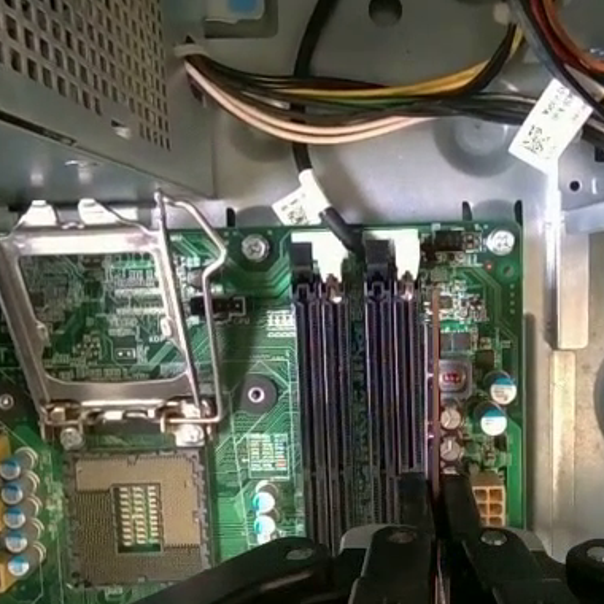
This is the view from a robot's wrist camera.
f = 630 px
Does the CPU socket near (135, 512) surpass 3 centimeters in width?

yes

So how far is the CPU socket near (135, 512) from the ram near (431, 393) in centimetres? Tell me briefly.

My estimate is 9.7 centimeters.

